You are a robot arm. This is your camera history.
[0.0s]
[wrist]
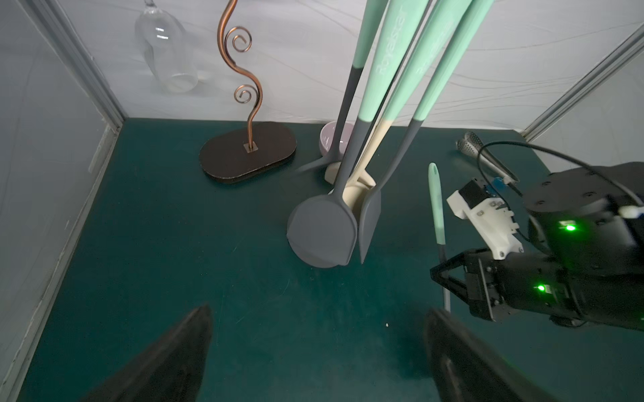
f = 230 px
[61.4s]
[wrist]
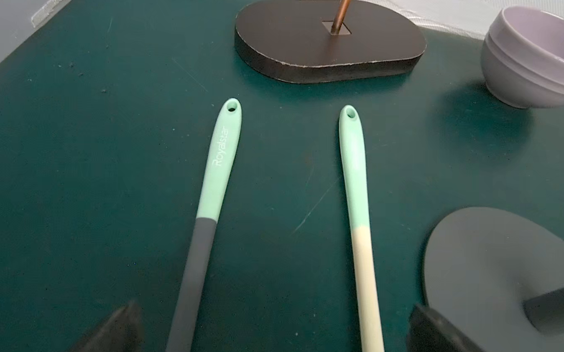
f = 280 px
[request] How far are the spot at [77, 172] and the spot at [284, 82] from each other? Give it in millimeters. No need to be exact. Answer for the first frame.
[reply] I'd say 439 millimetres.
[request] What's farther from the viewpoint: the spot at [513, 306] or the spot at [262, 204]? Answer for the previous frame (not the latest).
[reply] The more distant is the spot at [262, 204].
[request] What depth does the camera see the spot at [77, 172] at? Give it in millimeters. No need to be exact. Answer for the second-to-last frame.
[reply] Roughly 432 millimetres from the viewpoint.
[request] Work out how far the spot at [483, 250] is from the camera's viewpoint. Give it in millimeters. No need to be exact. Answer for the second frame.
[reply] 193 millimetres or so.
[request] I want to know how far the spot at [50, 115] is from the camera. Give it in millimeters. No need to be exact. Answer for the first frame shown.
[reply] Looks like 386 millimetres.
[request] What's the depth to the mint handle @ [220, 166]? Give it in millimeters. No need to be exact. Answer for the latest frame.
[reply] 186 millimetres or so.
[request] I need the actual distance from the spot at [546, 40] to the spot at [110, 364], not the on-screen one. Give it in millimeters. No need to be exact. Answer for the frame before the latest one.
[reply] ~988 millimetres
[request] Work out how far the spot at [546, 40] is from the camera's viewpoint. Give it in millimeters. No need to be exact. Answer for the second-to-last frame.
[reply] About 513 millimetres.
